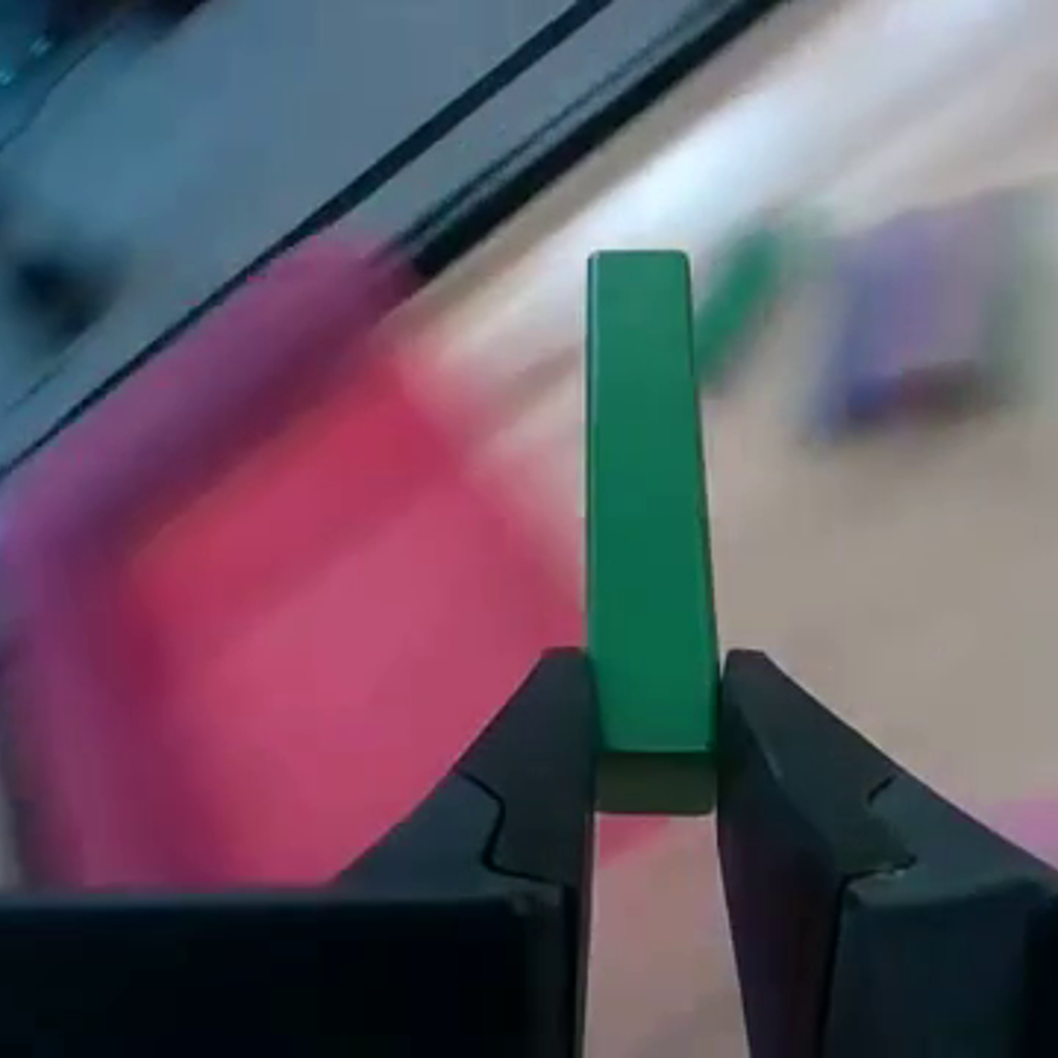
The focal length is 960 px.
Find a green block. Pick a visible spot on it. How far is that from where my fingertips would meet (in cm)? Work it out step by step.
Where the fingertips would meet: pixel (647, 704), depth ~ 11.0 cm
Green block: pixel (645, 504), depth ~ 11.5 cm
Forward = object depth - fingertip depth = 11.5 - 11.0 = 0.5 cm
Right of the fingertips ~ 0.0 cm
Down from the fingertips ~ -2.3 cm
Total distance = sqrt(forward**2 + right**2 + down**2) = sqrt(0.5**2 + 0.0**2 + (-2.3)**2) = 2.4 cm
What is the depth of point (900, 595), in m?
0.30
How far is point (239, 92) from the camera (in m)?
2.04
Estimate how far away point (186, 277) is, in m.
1.99
